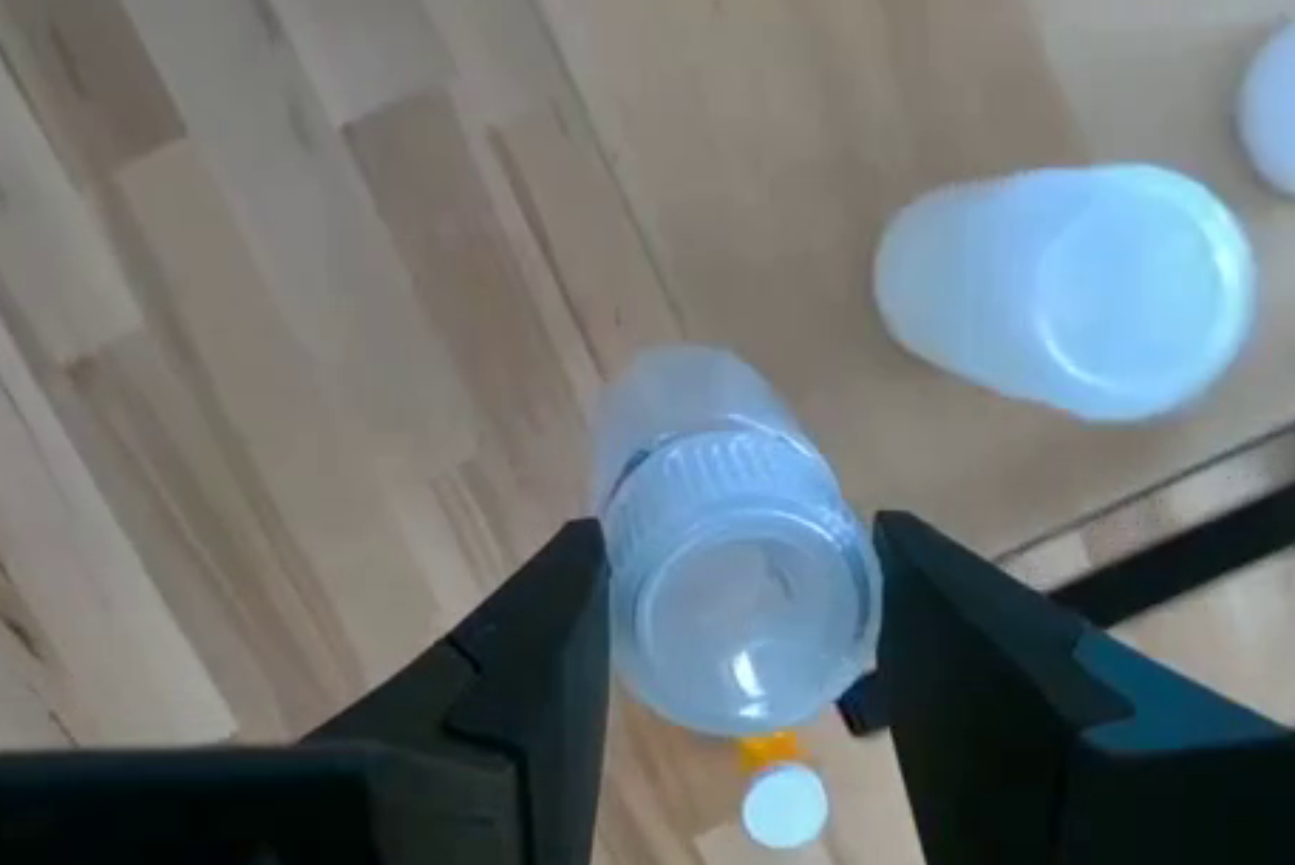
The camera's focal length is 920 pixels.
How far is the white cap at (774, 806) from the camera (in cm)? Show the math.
Actual size: about 2.6 cm
Opposite edges: (743, 806), (826, 806)
Size in the image = 826 - 743 = 83 px
Depth = focal length * actual size / size in the image = 920 * 2.6 / 83 = 28.8 cm
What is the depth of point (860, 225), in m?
0.171
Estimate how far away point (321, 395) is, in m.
0.320
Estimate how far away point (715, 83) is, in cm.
16.5
